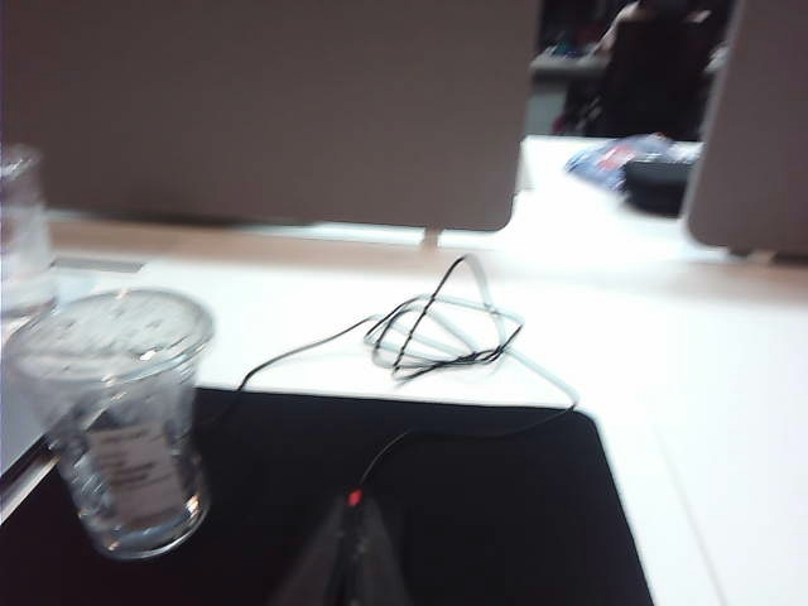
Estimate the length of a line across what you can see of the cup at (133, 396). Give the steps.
Physical span: about 13.8 cm
Edges: (86, 298), (197, 525)
Span in the image = sqrt((197 - 86)^2 + (525 - 298)^2) = 253 px
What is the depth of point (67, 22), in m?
0.663
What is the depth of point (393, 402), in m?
0.436
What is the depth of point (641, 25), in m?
2.785
